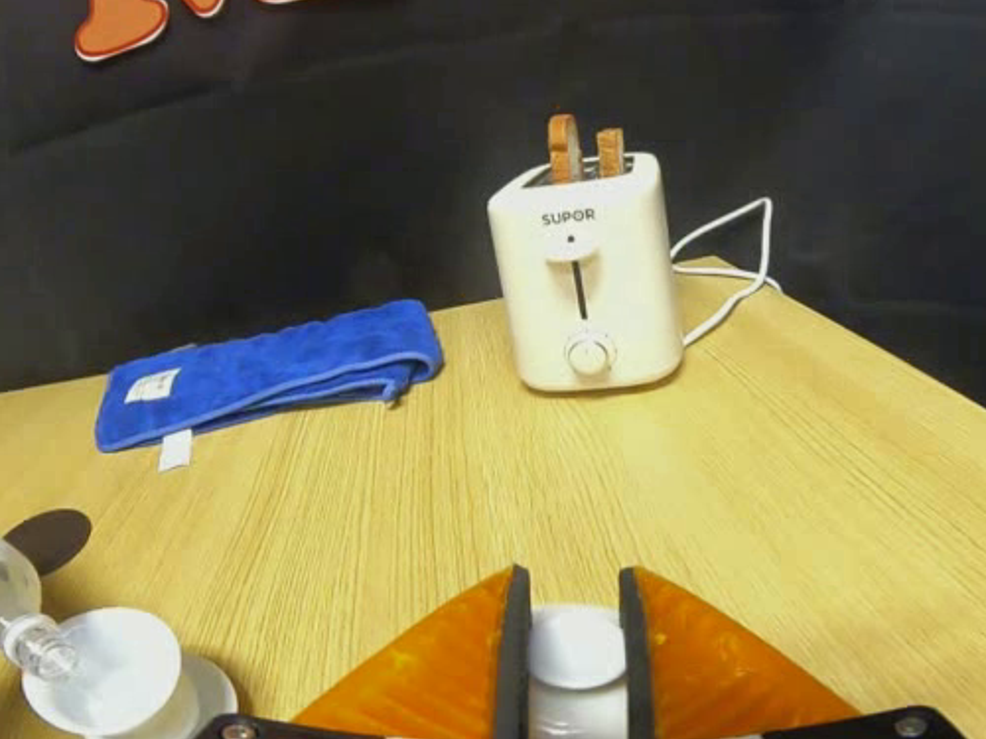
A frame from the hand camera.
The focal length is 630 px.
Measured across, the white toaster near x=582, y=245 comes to 5 in.
